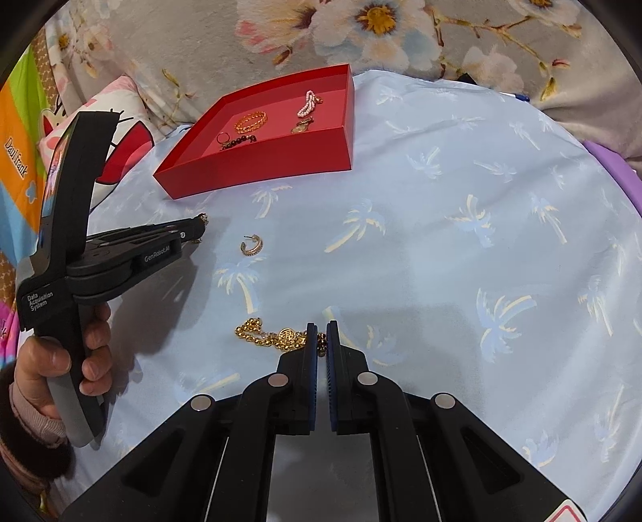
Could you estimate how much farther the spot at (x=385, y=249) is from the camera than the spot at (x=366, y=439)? 6.5 cm.
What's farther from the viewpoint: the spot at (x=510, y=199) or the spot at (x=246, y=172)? The spot at (x=246, y=172).
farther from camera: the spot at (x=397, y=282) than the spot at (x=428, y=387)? Yep.
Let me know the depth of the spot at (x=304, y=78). 32.6 cm.
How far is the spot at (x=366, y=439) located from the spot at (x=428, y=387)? 3.9 cm.
